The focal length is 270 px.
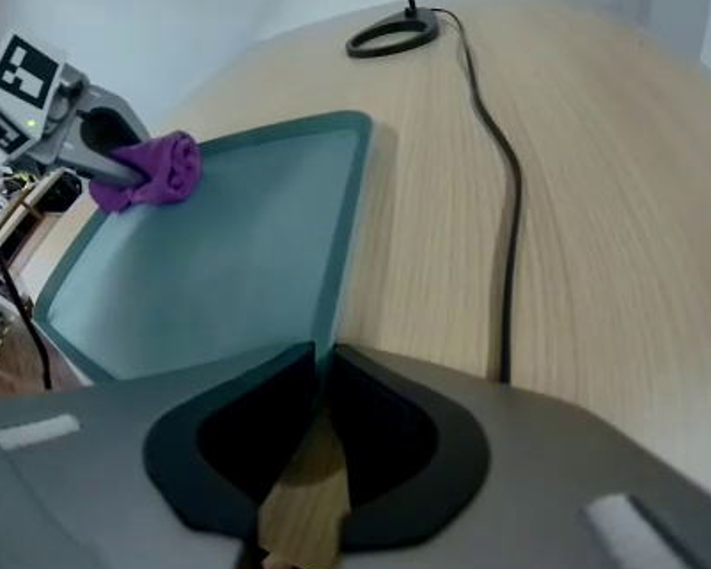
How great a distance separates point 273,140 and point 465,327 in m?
0.225

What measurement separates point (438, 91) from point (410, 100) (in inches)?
1.10

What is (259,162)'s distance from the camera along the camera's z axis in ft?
0.685

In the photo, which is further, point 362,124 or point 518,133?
point 362,124

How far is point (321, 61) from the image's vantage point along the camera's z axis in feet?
1.029

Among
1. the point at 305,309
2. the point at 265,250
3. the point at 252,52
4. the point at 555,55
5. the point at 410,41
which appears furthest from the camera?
the point at 252,52

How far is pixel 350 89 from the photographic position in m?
0.240

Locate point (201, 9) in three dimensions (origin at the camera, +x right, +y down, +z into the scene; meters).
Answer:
(-0.474, -0.819, 0.462)

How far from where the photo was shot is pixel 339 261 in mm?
140

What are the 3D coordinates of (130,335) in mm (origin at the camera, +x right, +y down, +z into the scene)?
(-152, 43, 153)

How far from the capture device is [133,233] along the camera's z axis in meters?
0.210

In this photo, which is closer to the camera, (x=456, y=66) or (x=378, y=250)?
(x=378, y=250)

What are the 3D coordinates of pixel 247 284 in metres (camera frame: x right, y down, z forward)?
(-0.063, 0.002, 0.150)

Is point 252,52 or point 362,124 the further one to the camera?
point 252,52

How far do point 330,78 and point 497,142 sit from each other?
23.9cm

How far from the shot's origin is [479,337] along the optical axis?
0.107 m

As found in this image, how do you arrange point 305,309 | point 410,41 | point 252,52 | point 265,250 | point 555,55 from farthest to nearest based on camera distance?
point 252,52, point 410,41, point 555,55, point 265,250, point 305,309

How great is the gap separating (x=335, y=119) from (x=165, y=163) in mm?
166

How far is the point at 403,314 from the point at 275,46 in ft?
2.343

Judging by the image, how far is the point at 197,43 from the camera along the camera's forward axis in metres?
0.561

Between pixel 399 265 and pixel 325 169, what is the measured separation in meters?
0.098

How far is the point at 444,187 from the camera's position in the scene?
5.74 inches

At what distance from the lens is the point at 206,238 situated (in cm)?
17.5
